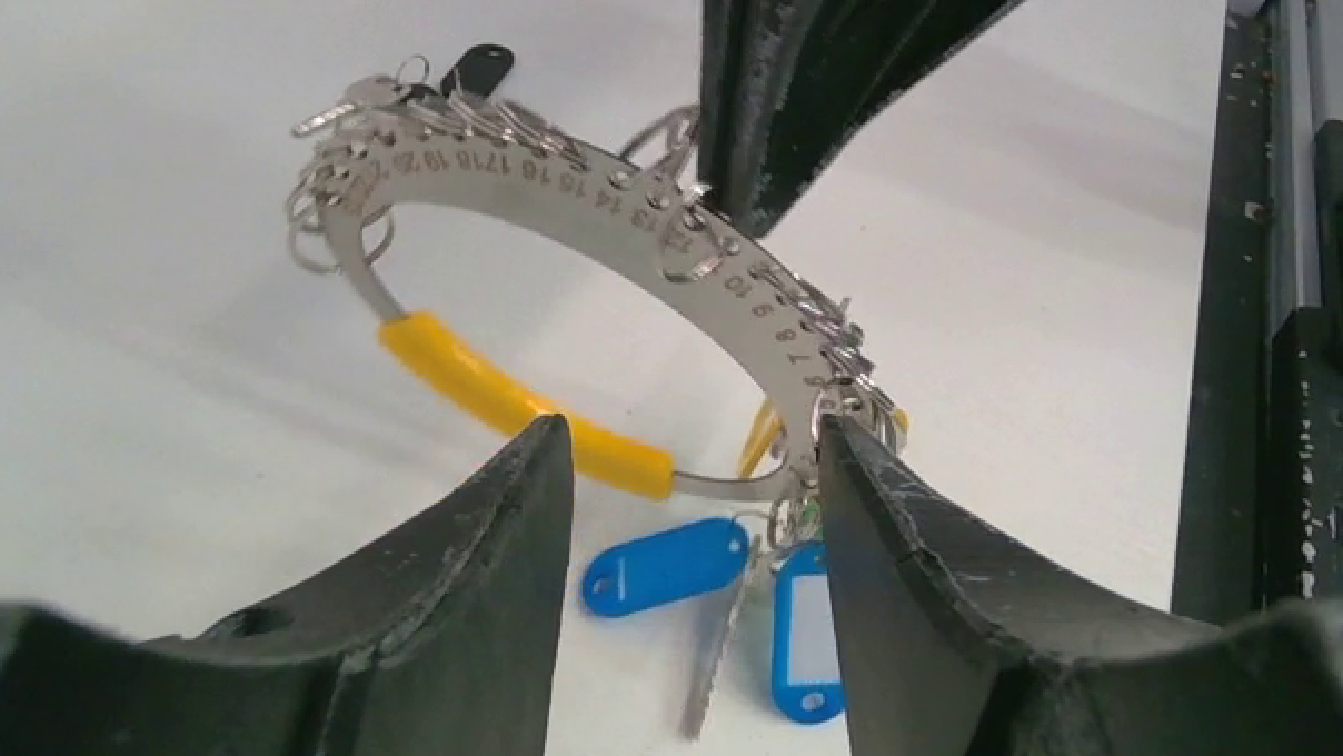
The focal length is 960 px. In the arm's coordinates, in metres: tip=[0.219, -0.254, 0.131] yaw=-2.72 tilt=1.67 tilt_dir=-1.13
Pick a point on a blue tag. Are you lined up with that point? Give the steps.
Blue tag: pixel (677, 563)
Going straight down, the gripper lands at: (627, 753)
Error right in the image ~ 0.009 m
Error up in the image ~ 0.045 m
Image right, in the arm's axes = (cos(yaw), sin(yaw)) = (cos(-2.72), sin(-2.72)) = (-0.912, -0.409)
Image up, in the arm's axes = (-sin(yaw), cos(yaw)) = (0.409, -0.912)
Move = error right * image right + error up * image up = 0.009 * (-0.912, -0.409) + 0.045 * (0.409, -0.912) = (0.010, -0.045) m
New position = tip + move = (0.219, -0.254) + (0.010, -0.045) = (0.229, -0.299) m
Distance to move = sqrt(0.010**2 + (-0.045)**2) = 0.046 m
Lined up (within 0.02 m)? 0.046 >= 0.02, so no
